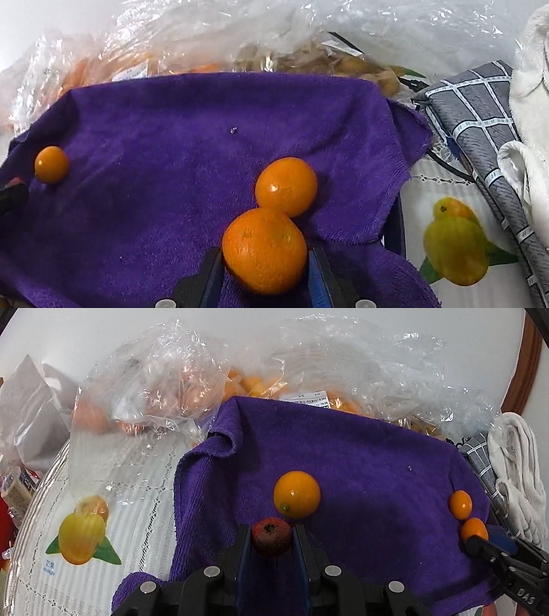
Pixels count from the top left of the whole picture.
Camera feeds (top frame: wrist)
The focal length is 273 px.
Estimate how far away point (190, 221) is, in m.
0.157
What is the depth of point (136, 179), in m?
0.184
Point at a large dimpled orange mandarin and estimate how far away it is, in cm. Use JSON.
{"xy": [265, 251], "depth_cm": 10.5}
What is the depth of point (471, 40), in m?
0.160
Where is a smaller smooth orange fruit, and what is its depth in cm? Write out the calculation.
Pixel: (286, 187)
Opposite edges: (259, 176), (316, 195)
Apparent size = √((316 - 259)² + (195 - 176)²) = 60 px
True size ≈ 3.2 cm
Depth = focal length · true size / apparent size = 273 · 3.2 / 60 = 14.6 cm
